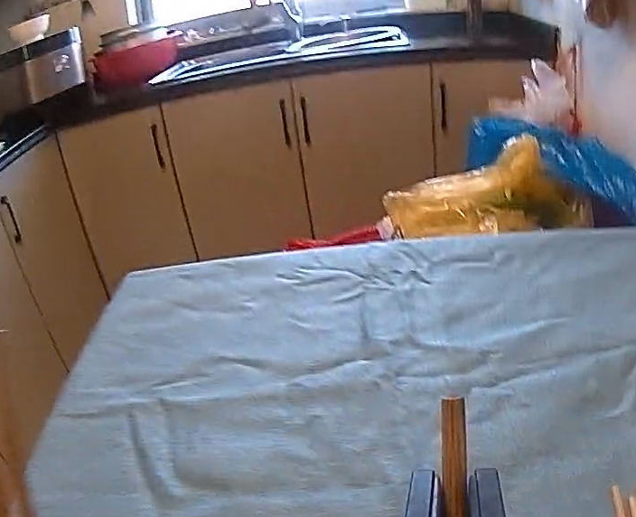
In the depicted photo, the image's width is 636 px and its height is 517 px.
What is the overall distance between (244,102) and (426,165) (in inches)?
21.03

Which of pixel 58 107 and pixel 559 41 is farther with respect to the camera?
pixel 58 107

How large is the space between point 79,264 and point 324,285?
133.0 centimetres

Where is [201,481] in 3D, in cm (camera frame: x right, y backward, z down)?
(-8.7, -36.1, 14.9)

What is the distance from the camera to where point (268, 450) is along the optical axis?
14.79 inches

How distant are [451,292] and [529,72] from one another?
3.587 feet

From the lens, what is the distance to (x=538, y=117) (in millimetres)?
1183

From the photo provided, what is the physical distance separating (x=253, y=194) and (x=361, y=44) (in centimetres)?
52.1

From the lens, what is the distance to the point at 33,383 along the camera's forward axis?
1.30 meters

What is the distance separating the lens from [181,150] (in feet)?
5.05

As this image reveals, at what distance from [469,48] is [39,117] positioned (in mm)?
1214

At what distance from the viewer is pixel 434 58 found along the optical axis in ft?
4.50

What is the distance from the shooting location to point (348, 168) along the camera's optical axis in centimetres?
153.9

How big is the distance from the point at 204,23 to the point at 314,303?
5.807 ft

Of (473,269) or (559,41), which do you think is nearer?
(473,269)

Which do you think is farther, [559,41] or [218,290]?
[559,41]

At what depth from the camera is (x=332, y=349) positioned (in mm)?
464

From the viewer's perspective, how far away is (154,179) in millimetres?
1588

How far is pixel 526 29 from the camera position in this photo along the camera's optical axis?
150.8 centimetres

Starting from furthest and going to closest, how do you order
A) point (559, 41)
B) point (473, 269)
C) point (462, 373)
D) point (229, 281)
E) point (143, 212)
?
point (143, 212), point (559, 41), point (229, 281), point (473, 269), point (462, 373)

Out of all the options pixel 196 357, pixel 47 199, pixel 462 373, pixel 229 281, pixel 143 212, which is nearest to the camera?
pixel 462 373

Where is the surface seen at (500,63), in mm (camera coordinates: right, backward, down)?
(455, -1360, -531)

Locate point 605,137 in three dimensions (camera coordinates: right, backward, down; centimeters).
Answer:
(60.8, -107.8, -28.4)
